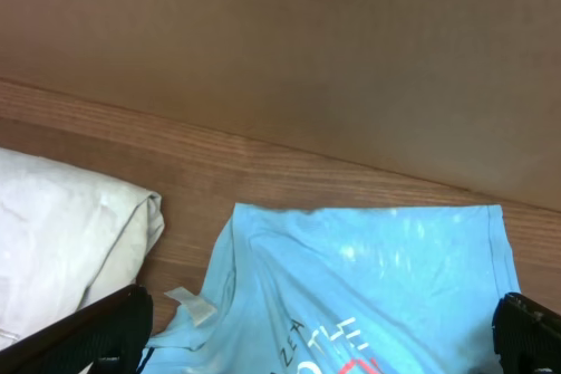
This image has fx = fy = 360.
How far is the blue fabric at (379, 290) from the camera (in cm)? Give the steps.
Real size ≈ 35.9 cm
Endpoints: (202, 290), (518, 290)
Size in the image = 518 - 202 = 316 px
Depth = focal length × real size / size in the image = 360 × 35.9 / 316 = 40.9 cm
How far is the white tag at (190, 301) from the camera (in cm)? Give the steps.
Real size ≈ 4.4 cm
Endpoints: (178, 288), (206, 318)
Size in the image = √((206 - 178)² + (318 - 288)²) = 41 px
Depth = focal length × real size / size in the image = 360 × 4.4 / 41 = 38.6 cm
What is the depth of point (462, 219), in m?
0.447
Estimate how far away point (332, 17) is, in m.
0.236
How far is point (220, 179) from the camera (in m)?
0.434
